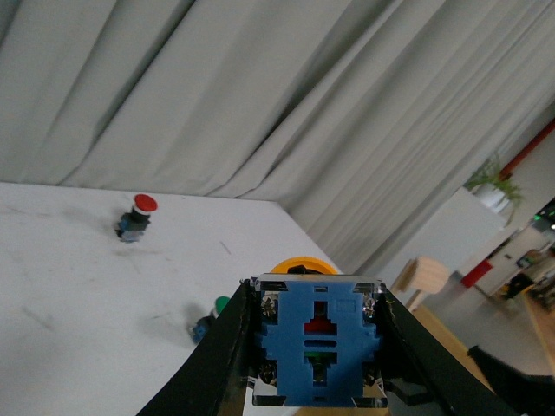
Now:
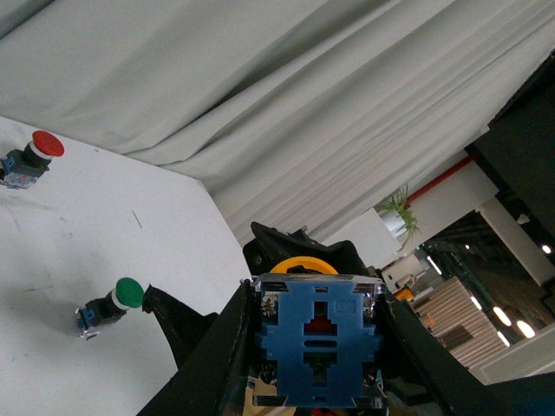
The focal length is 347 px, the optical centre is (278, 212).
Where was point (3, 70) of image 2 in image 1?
[107, 156]
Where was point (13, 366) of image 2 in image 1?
[154, 374]
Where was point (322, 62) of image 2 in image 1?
[358, 64]
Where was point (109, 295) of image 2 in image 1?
[212, 312]
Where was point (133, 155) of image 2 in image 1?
[212, 194]
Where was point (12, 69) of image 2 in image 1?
[112, 154]
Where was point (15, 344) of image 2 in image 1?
[152, 359]
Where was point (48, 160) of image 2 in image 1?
[148, 215]
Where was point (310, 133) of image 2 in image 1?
[368, 131]
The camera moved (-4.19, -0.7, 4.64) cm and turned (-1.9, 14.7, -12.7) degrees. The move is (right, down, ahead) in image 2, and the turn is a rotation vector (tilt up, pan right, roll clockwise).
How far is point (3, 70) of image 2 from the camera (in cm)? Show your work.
Match in image 1: (107, 156)
Lens distortion: small
Corrected for the turn = (107, 156) rotated by (1.9, -14.7, 12.7) degrees = (-2, 79)
Shift in y = 79 - 70 = 9 px, too small to triangulate
Depth ≈ 41.1 cm
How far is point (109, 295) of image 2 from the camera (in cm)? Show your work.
Match in image 1: (212, 312)
Lens distortion: small
Corrected for the turn = (212, 312) rotated by (1.9, -14.7, 12.7) degrees = (93, 280)
Shift in x = 93 - 109 = -16 px
Pixels from centre = 93 - 278 = -185 px
Depth = (focal length · move right - pixels from centre · move ahead) / shift = (347 · (-4.19) - (-185) · 4.64) / (-16) = (-1453.93 - (-858.4)) / (-16) = -595.53 / (-16) = 37.2 cm
